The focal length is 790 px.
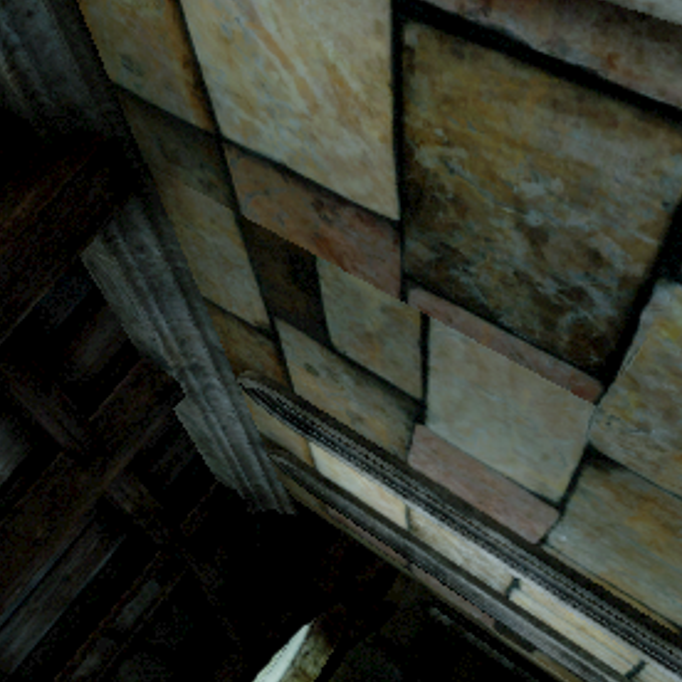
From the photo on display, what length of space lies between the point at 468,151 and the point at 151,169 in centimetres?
142

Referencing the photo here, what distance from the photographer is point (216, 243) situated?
304 centimetres

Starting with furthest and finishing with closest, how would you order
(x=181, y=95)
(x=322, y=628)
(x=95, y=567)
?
(x=322, y=628)
(x=95, y=567)
(x=181, y=95)

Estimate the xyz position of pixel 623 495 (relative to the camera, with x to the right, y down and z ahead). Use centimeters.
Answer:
(85, 49, 254)

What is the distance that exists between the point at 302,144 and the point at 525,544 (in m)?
1.94

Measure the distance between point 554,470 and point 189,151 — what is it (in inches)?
61.5

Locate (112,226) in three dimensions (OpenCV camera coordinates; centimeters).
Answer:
(-93, -44, 325)

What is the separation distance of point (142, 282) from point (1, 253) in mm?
988

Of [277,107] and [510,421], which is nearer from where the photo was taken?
[277,107]

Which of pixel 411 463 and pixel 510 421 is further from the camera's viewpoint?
pixel 411 463

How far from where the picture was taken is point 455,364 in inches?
102

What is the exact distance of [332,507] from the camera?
485 cm

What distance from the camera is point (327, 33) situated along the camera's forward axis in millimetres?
1854

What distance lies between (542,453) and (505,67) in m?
1.39

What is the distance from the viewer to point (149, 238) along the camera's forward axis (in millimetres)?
3310

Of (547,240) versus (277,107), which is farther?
(277,107)

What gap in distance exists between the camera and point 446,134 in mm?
1857

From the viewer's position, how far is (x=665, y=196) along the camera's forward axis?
63.8 inches

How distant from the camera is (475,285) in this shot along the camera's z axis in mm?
2197

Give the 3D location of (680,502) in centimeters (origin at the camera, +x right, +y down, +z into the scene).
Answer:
(94, 48, 237)

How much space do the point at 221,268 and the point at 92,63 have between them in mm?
885

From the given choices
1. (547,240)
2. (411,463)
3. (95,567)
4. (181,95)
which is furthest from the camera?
(95,567)

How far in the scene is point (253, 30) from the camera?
6.56ft
